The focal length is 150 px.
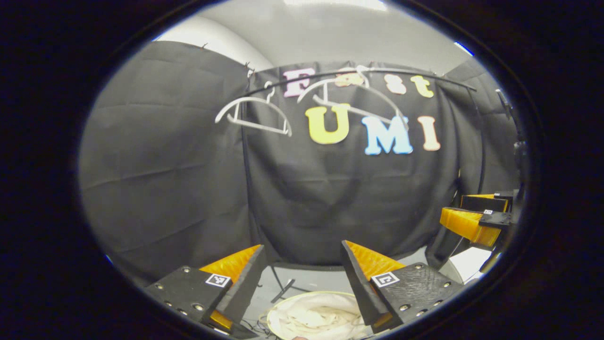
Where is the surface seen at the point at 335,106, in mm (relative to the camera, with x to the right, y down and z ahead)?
(230, -504, 920)

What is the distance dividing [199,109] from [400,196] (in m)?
1.43

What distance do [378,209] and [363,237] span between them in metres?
0.26

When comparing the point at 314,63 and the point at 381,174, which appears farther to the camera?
the point at 314,63

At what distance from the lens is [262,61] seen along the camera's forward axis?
1.98 metres

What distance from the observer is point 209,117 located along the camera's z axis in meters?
0.78

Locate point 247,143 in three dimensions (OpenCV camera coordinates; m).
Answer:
(-0.400, -0.243, 1.043)

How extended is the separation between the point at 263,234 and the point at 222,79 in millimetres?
1453

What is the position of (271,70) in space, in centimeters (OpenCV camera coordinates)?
(-28.3, -108.6, 108.7)

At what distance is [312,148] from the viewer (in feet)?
3.12

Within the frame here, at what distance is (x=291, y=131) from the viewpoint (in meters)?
0.98

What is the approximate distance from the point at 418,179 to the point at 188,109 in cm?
151.8

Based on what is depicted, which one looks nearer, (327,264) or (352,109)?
(352,109)

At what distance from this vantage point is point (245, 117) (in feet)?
3.50

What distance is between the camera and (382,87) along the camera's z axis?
85.0 cm

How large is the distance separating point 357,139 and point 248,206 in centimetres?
92.2

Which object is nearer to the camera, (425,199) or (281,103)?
(425,199)

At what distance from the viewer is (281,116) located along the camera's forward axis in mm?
1038

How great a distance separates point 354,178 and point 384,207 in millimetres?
308

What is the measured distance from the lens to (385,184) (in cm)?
85.9

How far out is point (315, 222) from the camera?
3.186 ft
